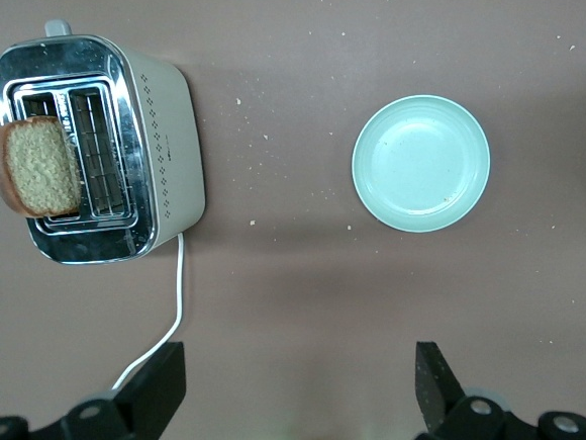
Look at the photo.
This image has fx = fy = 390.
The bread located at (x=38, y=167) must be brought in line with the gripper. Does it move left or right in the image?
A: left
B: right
B: right
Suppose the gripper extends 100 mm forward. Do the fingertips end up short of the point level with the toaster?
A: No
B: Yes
B: Yes
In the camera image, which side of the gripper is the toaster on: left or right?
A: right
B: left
B: left
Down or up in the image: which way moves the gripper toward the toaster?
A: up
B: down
A: up
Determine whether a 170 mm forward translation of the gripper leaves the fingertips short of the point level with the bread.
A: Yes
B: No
A: Yes
